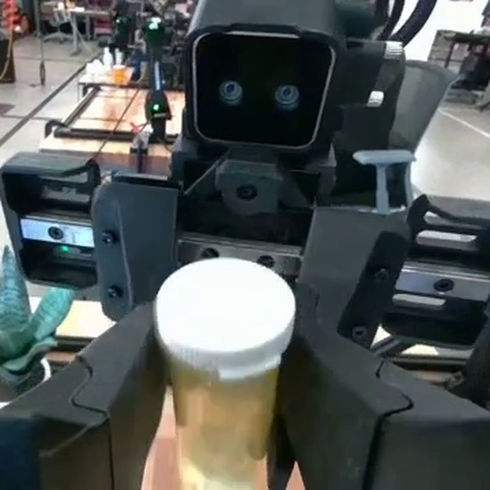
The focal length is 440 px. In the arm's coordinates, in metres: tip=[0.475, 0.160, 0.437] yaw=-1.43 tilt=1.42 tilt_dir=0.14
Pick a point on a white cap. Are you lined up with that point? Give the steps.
White cap: at (225, 304)
Spot straight below the gripper: (221, 325)
Gap right in the image ≈ -0.001 m
Gap up in the image ≈ -0.010 m (measured in the arm's xy plane; from this camera angle, the point appears above the landing spot)
Image right, in the arm's axes = (cos(yaw), sin(yaw)) = (cos(-1.43), sin(-1.43)) = (0.140, -0.990)
Image up, in the arm's axes = (-sin(yaw), cos(yaw)) = (0.990, 0.140)
Move = gap right × image right + gap up × image up = -0.001 × (0.140, -0.990) + (-0.010) × (0.990, 0.140) = (-0.010, 0.000) m
New position = tip + move = (0.475, 0.160) + (-0.010, 0.000) = (0.465, 0.160) m
Length of the move = √((-0.010)² + 0.000²) = 0.010 m
Lined up (within 0.02 m)? 0.010 < 0.02, so yes
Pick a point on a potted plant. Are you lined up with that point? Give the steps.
Potted plant: at (7, 338)
Spot straight below the gripper: (221, 325)
Gap right in the image ≈ -0.195 m
Gap up in the image ≈ 0.291 m (measured in the arm's xy plane; from this camera angle, the point appears below the landing spot)
Image right, in the arm's axes = (cos(yaw), sin(yaw)) = (cos(-1.43), sin(-1.43)) = (0.140, -0.990)
Image up, in the arm's axes = (-sin(yaw), cos(yaw)) = (0.990, 0.140)
Move = gap right × image right + gap up × image up = -0.195 × (0.140, -0.990) + 0.291 × (0.990, 0.140) = (0.261, 0.234) m
New position = tip + move = (0.475, 0.160) + (0.261, 0.234) = (0.736, 0.394) m
Length of the move = √(0.261² + 0.234²) = 0.351 m
Lined up (within 0.02 m)? 0.351 ≥ 0.02, so no
